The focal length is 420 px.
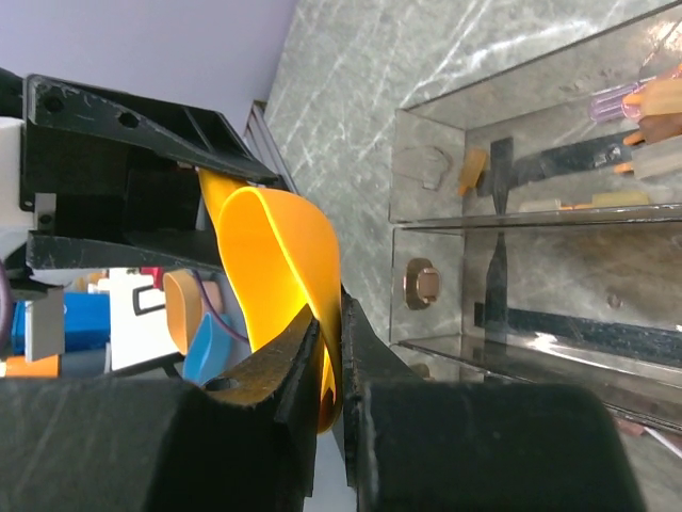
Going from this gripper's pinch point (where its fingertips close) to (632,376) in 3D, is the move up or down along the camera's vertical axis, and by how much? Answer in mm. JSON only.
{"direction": "down", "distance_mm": 46}

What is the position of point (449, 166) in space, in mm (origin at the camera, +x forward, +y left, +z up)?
(310, -74, 64)

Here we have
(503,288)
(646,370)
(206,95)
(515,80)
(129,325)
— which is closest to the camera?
(646,370)

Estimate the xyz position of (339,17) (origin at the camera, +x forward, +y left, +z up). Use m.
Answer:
(0.493, 0.011, 0.279)

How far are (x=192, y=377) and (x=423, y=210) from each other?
753 mm

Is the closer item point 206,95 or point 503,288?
point 503,288

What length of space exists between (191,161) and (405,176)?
0.14m

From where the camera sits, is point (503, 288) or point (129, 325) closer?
point (503, 288)

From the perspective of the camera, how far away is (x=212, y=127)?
0.861 feet

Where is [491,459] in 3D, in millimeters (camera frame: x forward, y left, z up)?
(30, -10, -15)

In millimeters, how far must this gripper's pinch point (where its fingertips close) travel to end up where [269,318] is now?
54

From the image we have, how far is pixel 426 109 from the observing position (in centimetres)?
28.3

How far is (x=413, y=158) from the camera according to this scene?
0.953 ft

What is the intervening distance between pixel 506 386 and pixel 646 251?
229 millimetres

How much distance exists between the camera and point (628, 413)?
0.20 m

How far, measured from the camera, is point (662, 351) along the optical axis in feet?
0.68

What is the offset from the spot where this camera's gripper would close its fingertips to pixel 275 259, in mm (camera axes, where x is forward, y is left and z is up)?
(59, 31, 16)

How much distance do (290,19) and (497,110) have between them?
51.2cm

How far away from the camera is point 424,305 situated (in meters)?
0.30

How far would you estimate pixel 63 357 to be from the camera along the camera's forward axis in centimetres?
228.7

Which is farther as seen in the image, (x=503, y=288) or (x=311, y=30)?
(x=311, y=30)

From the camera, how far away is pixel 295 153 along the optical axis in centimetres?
59.3

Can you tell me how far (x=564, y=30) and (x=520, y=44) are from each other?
0.104 ft

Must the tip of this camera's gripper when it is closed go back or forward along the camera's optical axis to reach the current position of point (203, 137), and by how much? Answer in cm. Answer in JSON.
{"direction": "forward", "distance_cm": 9.1}

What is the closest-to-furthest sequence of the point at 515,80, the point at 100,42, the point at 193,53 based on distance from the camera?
1. the point at 515,80
2. the point at 100,42
3. the point at 193,53

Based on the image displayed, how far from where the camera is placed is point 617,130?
0.742ft

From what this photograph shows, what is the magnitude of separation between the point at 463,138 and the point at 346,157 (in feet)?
0.59
